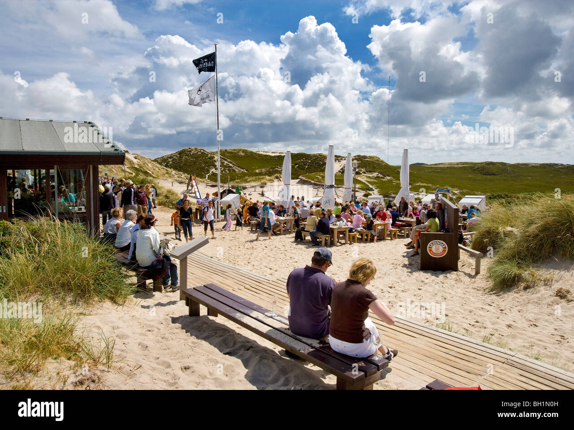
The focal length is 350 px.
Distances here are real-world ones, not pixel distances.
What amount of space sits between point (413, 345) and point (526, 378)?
1.19 m

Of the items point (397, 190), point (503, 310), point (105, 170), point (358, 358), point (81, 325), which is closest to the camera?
point (358, 358)

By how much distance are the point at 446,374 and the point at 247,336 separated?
2.46m

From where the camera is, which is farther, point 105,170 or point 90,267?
point 105,170

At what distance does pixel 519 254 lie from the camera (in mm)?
7355

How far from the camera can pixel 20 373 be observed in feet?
9.55

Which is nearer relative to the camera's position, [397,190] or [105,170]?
[105,170]

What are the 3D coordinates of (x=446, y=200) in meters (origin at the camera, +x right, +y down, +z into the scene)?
(4.11, -0.36, 9.04)

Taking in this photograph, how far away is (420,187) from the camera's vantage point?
59.1 meters

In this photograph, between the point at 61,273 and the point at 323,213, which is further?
the point at 323,213

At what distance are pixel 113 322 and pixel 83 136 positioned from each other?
5912 millimetres

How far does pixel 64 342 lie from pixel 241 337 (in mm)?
2020

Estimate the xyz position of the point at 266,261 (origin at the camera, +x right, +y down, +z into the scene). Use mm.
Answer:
(-552, 1232, 9400)

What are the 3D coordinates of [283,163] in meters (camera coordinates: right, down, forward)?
(-0.15, -2.46, 16.95)

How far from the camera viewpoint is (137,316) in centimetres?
491

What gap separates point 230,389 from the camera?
3.31 m

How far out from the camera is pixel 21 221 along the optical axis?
20.0 ft

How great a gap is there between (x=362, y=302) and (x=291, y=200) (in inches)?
553

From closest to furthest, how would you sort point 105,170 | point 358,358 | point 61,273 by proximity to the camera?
1. point 358,358
2. point 61,273
3. point 105,170

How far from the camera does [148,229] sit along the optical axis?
19.7ft

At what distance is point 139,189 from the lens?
13.2 meters

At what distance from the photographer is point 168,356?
385 centimetres

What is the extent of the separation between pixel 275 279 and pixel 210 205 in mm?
6452
